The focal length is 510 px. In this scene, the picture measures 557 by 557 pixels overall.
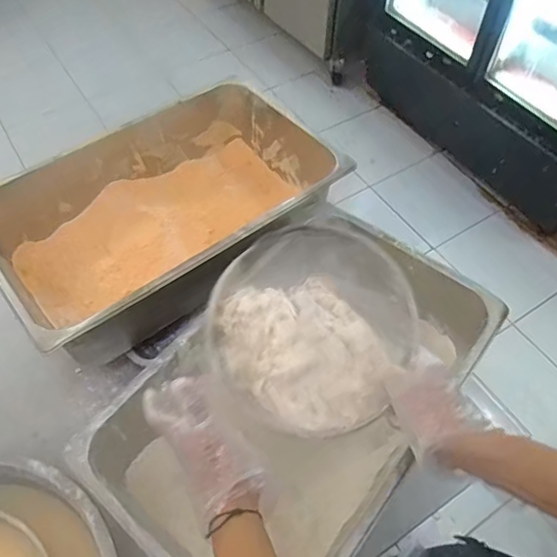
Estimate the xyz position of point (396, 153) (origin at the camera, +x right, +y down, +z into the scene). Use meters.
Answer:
(0.534, -0.564, 2.320)

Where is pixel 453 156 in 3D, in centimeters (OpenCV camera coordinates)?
(73.5, -51.2, 216.5)

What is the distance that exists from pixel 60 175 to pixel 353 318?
0.542m

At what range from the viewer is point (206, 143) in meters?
1.039

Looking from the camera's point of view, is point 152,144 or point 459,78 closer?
point 152,144

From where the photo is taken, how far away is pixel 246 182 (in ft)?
3.217

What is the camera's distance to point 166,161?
952 millimetres

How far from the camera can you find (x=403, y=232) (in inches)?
84.37

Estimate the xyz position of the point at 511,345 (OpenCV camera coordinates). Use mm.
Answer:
(808, 233, 1785)

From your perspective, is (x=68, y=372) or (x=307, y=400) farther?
(x=68, y=372)

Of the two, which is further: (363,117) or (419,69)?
(363,117)

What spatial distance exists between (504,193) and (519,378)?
0.759 m

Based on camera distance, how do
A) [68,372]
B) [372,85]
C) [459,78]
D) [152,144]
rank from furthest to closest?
[372,85] → [459,78] → [152,144] → [68,372]

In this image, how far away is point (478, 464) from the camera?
19.33 inches

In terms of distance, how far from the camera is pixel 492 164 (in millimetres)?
2039

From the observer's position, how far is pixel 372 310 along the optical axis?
0.774m

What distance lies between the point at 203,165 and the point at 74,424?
0.524 metres

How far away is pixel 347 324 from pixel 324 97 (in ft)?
7.034

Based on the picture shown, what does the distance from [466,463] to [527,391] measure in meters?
1.441

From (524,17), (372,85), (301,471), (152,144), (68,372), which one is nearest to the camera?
(301,471)

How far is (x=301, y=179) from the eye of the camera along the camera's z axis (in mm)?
934

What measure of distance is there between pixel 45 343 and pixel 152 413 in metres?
0.164

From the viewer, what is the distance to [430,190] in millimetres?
2284
